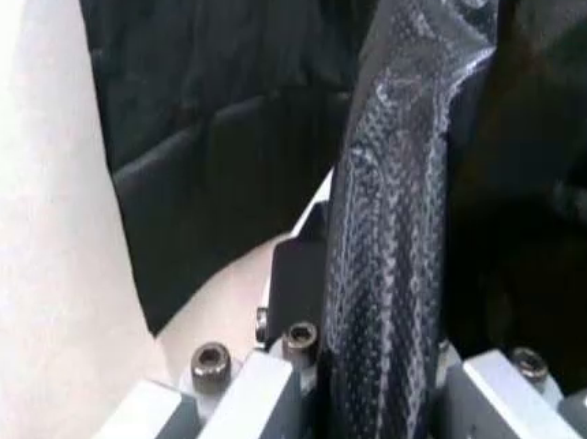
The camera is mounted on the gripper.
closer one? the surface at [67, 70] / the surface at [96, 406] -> surface at [67, 70]
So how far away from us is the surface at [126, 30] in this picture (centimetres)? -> 30.2
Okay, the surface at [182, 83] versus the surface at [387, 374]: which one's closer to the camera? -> surface at [387, 374]
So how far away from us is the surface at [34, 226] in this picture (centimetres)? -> 36.5
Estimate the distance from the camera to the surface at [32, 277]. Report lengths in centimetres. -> 37.9
